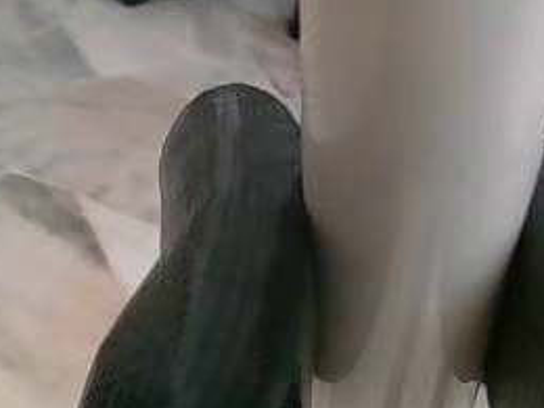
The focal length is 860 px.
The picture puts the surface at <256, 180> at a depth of 7.9 cm.
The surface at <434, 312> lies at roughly 8.0 cm from the camera.
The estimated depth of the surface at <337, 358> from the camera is 8.8 cm.
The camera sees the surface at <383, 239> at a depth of 7.4 cm.
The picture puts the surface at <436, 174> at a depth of 6.8 cm.
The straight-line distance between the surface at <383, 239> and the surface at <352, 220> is 0.3 cm.
